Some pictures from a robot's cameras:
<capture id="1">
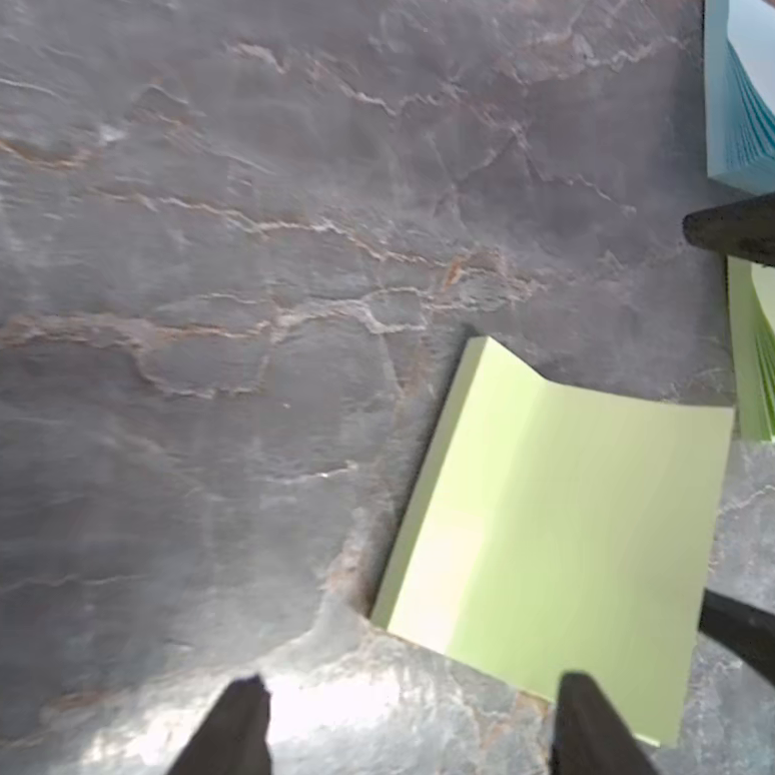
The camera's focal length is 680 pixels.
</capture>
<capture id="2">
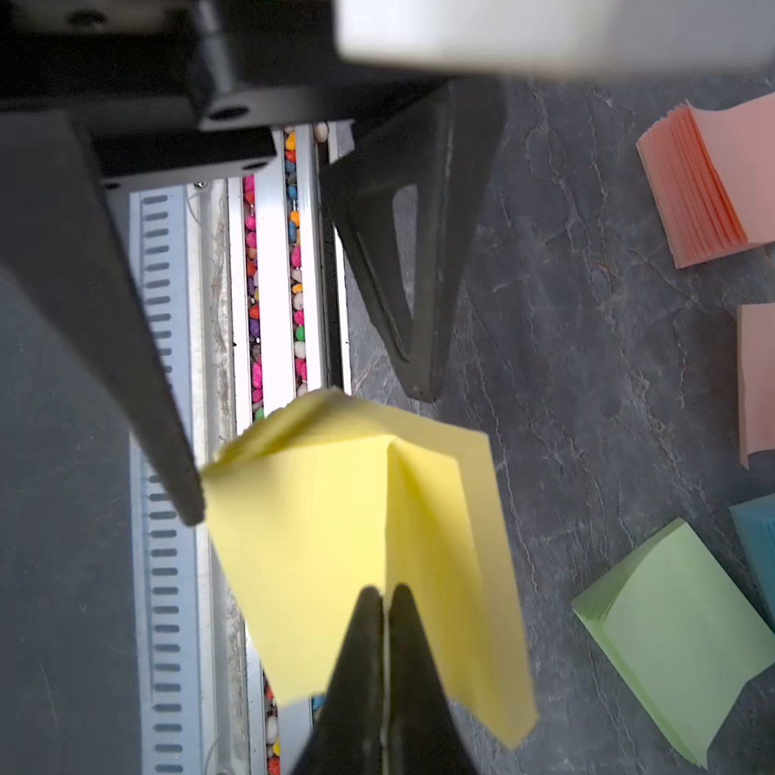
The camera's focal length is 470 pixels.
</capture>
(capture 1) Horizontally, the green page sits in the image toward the right.
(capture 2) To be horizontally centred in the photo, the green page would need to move left.
